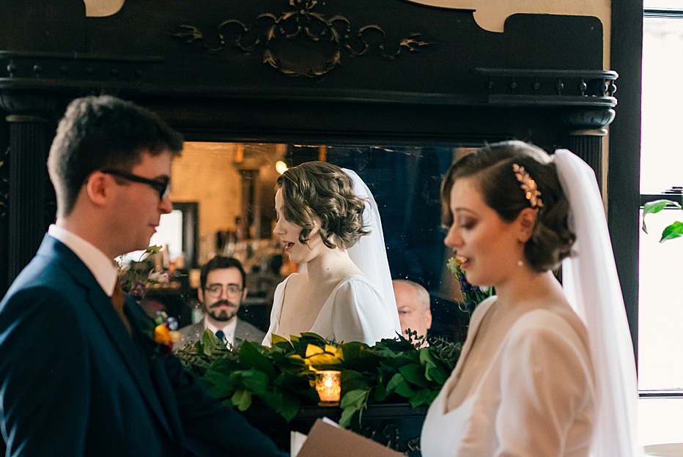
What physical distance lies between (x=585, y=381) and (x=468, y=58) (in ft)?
4.51

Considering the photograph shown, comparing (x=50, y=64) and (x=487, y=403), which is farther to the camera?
(x=50, y=64)

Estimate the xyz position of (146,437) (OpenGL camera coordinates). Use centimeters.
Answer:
(-39, -42, -197)

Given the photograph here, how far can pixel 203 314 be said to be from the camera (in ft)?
9.31

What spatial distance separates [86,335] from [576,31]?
6.32 ft

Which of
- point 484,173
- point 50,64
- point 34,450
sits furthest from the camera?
point 50,64

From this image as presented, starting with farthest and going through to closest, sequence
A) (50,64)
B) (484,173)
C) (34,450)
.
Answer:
1. (50,64)
2. (484,173)
3. (34,450)

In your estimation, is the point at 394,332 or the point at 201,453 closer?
the point at 201,453

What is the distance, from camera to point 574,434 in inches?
78.7

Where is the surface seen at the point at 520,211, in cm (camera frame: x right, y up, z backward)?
(38, 4, -210)

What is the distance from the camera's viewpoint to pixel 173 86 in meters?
2.83

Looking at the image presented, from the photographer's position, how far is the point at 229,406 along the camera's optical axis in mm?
2727

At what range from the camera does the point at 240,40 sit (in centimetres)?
290

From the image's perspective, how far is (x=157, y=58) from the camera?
2.82 m

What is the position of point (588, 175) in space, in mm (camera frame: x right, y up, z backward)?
(533, 114, -2149)

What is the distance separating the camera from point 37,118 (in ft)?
9.03

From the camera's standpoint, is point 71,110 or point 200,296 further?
point 200,296

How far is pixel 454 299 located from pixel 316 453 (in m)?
0.87

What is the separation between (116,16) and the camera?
112 inches

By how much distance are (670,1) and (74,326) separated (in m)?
2.47

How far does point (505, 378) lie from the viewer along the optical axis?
6.48ft

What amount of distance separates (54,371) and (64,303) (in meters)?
0.13

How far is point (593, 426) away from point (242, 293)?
1192 millimetres
